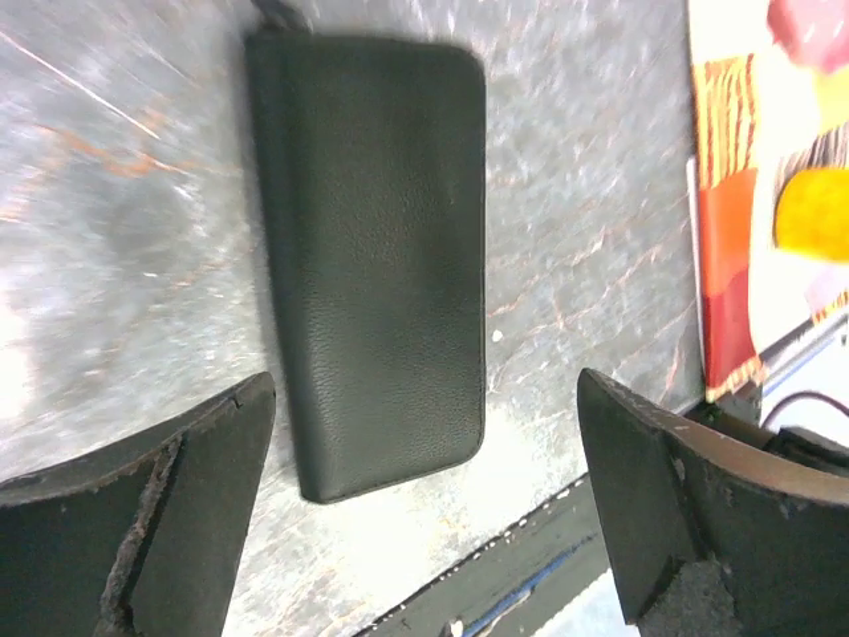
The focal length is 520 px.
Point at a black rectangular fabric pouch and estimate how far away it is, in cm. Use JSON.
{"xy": [369, 125], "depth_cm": 22.9}
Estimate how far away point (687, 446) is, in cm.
9.2
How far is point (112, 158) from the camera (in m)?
0.204
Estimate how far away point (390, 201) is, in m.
0.243
